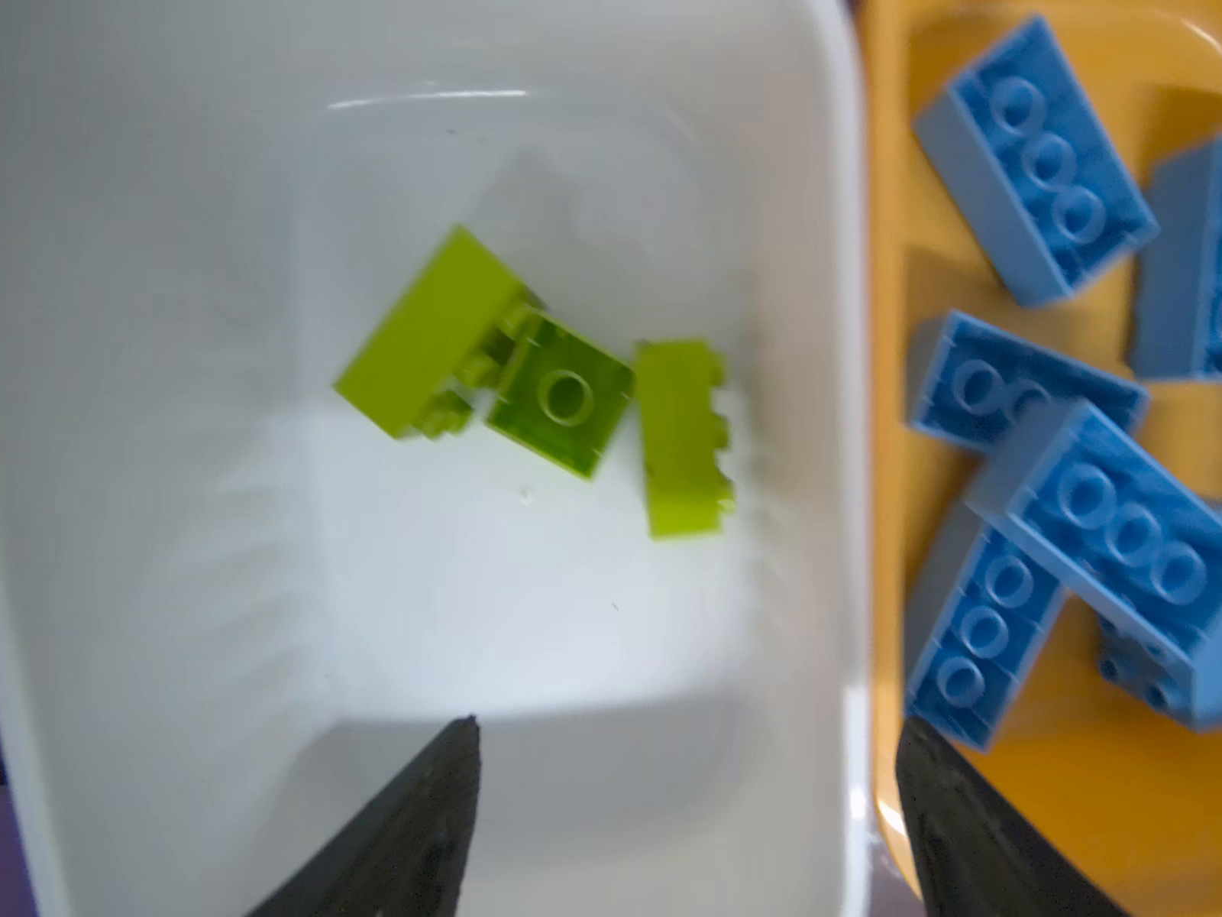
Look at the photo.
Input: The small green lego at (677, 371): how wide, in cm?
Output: 2.2 cm.
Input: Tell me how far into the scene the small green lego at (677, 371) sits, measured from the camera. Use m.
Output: 0.130 m.
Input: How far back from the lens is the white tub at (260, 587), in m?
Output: 0.141 m.
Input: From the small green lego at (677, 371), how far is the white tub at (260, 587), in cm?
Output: 12.7 cm.
